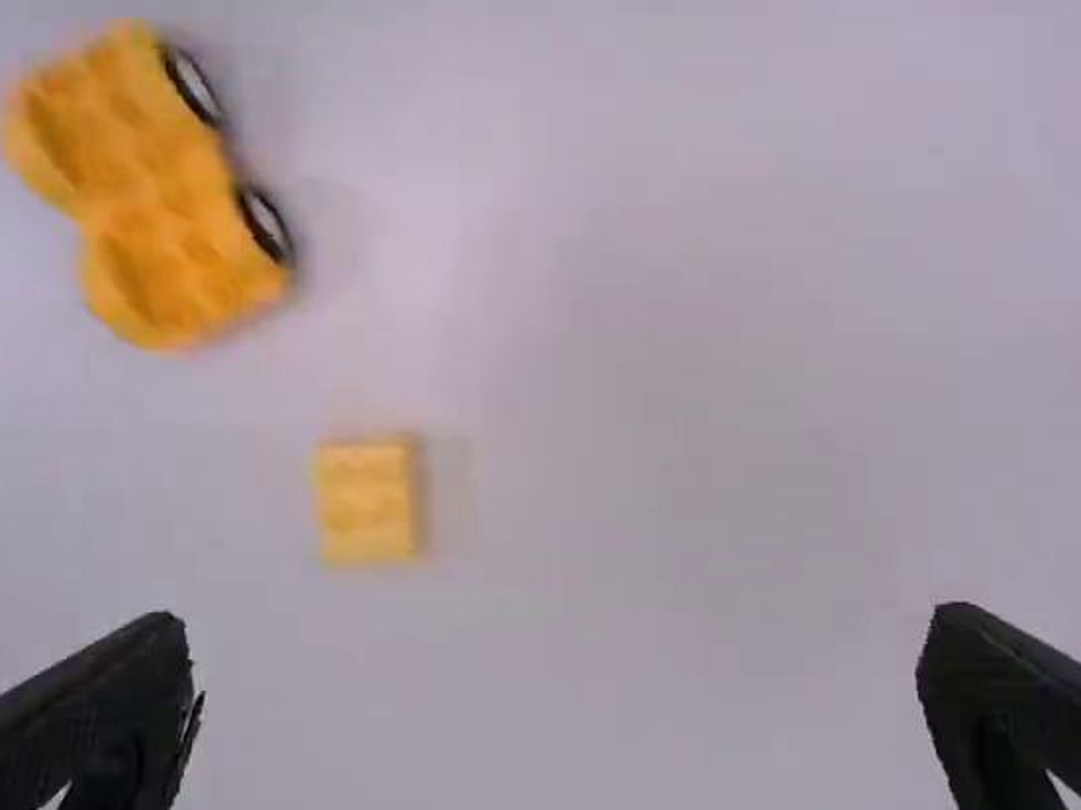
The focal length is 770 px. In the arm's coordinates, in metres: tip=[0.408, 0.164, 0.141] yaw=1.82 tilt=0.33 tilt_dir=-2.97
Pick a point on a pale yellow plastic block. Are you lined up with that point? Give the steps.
Pale yellow plastic block: pixel (367, 478)
Going straight down, the gripper lands at: (548, 406)
Error right in the picture ≈ -0.062 m
Error up in the picture ≈ -0.020 m
Picture right, in the arm's axes = (cos(yaw), sin(yaw)) = (cos(1.82), sin(1.82)) = (-0.247, 0.969)
Picture up, in the arm's axes = (-sin(yaw), cos(yaw)) = (-0.969, -0.247)
Move = error right × picture right + error up × picture up = -0.062 × (-0.247, 0.969) + (-0.020) × (-0.969, -0.247) = (0.035, -0.055) m
Target = tip + move = (0.408, 0.164) + (0.035, -0.055) = (0.443, 0.109) m
Length of the move = √(0.035² + (-0.055)²) = 0.065 m
Lined up (within 0.02 m)? 0.065 ≥ 0.02, so no
